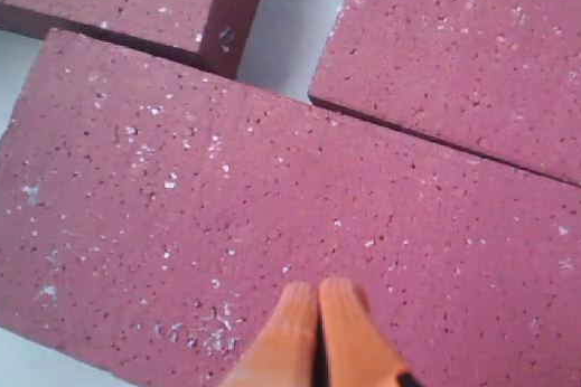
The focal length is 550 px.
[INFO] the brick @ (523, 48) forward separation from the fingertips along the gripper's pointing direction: 4 inches.
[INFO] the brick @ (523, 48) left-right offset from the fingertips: 3 inches right.
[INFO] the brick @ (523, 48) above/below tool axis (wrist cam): 2 inches up.
